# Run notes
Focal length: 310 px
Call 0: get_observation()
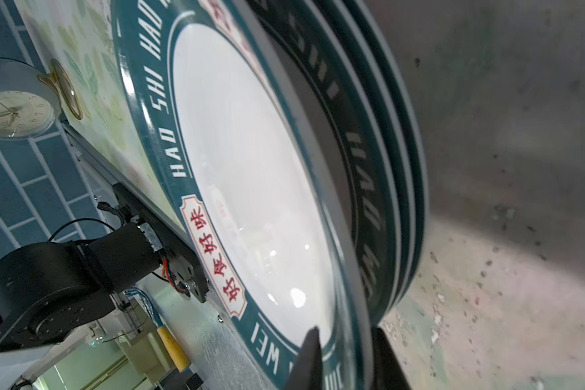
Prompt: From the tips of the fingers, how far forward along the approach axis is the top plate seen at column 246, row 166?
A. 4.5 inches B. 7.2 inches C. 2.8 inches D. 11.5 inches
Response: C. 2.8 inches

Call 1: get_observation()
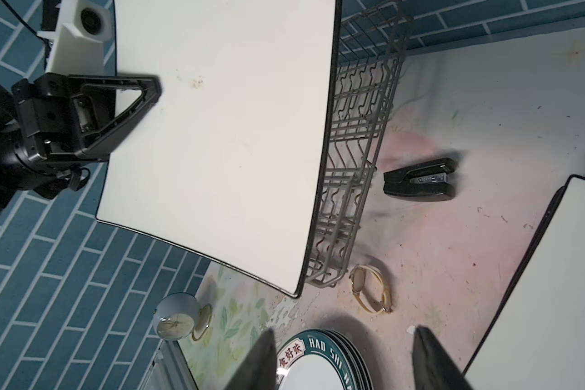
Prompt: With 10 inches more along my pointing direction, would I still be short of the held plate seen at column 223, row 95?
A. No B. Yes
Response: A. No

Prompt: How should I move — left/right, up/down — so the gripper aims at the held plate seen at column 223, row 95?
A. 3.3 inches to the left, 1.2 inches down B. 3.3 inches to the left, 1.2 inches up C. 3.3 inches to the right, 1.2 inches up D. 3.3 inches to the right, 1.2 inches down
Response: B. 3.3 inches to the left, 1.2 inches up

